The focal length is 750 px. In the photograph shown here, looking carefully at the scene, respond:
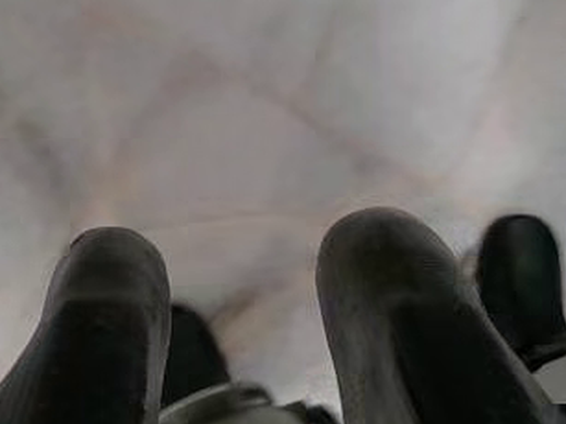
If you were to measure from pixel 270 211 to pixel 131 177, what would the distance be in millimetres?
122

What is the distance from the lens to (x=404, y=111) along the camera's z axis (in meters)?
0.672

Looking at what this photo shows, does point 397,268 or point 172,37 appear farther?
point 172,37

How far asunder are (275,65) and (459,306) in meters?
0.594

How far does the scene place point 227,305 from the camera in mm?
642

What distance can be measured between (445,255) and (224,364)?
542 millimetres

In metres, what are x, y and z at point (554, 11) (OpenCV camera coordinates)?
(0.238, -0.177, 0.698)

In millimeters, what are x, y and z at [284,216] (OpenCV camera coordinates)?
(0, 4, 653)

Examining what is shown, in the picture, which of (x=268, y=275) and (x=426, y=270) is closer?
(x=426, y=270)

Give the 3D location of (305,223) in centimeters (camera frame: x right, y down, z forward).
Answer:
(1.8, 1.1, 65.6)

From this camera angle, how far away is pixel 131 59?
2.102ft

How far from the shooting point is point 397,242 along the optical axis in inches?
3.81

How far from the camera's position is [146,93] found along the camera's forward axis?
64.1 cm

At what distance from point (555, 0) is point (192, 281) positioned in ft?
1.336

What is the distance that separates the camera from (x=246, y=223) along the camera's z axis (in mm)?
648

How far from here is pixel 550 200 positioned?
27.08 inches

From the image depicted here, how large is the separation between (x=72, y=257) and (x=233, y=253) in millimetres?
536

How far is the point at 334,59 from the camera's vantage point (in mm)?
665

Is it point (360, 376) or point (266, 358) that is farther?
point (266, 358)

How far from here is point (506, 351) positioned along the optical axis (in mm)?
75

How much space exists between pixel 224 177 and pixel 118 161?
9.2 cm
